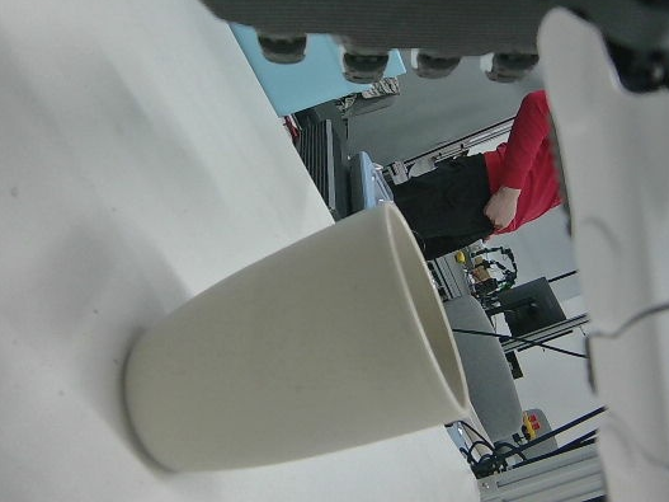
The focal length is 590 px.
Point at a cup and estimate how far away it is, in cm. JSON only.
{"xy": [301, 356], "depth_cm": 16.1}
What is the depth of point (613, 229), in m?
0.078
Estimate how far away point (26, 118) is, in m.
0.194
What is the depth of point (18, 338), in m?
0.158
